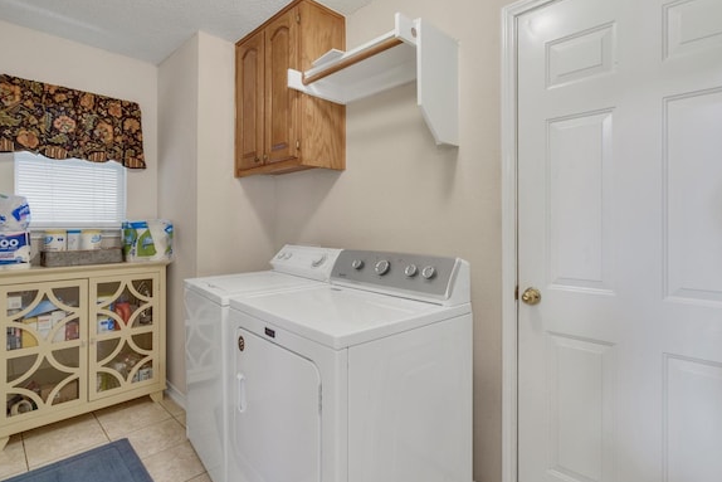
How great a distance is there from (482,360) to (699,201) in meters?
0.97

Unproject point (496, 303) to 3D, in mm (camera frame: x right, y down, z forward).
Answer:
(578, 267, 1584)

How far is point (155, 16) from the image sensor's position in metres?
2.23

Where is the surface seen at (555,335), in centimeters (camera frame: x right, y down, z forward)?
(75, 36, 143)

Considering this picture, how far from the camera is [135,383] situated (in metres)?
2.55

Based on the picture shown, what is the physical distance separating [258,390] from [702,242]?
5.01 feet

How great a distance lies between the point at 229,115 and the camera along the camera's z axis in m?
2.57

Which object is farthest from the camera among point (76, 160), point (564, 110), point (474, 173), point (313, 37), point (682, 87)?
point (76, 160)

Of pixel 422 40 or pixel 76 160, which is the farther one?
pixel 76 160

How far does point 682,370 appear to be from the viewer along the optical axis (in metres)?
1.15

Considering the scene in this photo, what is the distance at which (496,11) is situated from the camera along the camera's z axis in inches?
61.0

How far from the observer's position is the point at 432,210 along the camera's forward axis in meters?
1.79

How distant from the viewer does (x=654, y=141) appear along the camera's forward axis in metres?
1.18

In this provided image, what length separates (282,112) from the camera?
2.17 m

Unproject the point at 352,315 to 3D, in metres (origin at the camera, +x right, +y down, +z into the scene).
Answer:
(-0.03, 0.25, 1.29)

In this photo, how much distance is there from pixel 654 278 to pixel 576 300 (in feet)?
0.83

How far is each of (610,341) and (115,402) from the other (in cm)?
280

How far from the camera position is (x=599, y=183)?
1.30 metres

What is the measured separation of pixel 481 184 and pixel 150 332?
2388 millimetres

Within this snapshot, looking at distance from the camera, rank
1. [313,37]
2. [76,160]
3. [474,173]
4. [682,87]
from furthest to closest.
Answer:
1. [76,160]
2. [313,37]
3. [474,173]
4. [682,87]

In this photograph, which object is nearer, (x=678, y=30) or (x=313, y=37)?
(x=678, y=30)
